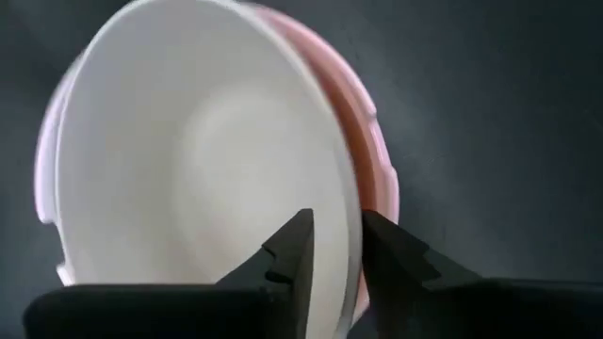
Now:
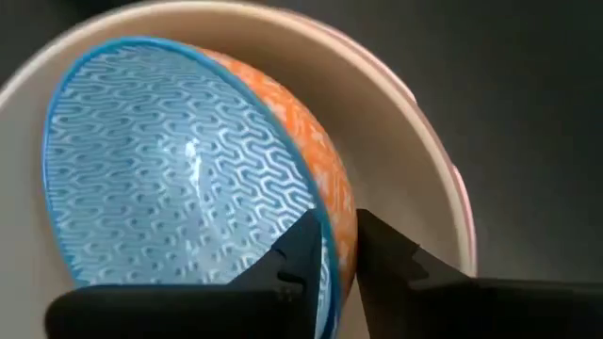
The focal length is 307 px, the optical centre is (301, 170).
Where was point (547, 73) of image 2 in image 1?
[533, 124]
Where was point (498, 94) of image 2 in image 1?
[484, 132]
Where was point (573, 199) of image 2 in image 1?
[527, 239]
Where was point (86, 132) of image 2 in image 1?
[130, 95]
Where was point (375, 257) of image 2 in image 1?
on the gripper
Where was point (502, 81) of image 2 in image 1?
[491, 122]
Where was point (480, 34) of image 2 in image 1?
[481, 75]
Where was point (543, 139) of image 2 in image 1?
[514, 181]
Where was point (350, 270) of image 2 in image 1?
on the gripper
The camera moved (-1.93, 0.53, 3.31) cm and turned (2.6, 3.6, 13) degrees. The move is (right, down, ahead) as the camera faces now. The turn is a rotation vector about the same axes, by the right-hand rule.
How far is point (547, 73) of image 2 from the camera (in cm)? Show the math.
Same point in image 1: (533, 124)
Lens distortion: small
With the camera's turn undone = (533, 124) rotated by (-2.6, -3.6, -13) degrees = (489, 93)
Parallax in x = 489 − 547 = -58 px
Pixels from centre = 489 − 301 = 188 px
Depth = (focal length × move right − pixels from centre × move ahead) ÷ parallax = (307 × (-1.93) − 188 × 3.31) ÷ (-58) = (-592.51 − 622.28) ÷ (-58) = -1214.79 ÷ (-58) = 20.9 cm
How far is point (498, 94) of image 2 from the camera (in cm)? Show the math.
Same point in image 1: (484, 132)
Lens distortion: small
With the camera's turn undone = (484, 132) rotated by (-2.6, -3.6, -13) degrees = (447, 111)
Parallax in x = 447 − 498 = -51 px
Pixels from centre = 447 − 301 = 146 px
Depth = (focal length × move right − pixels from centre × move ahead) ÷ parallax = (307 × (-1.93) − 146 × 3.31) ÷ (-51) = (-592.51 − 483.26) ÷ (-51) = -1075.77 ÷ (-51) = 21.1 cm
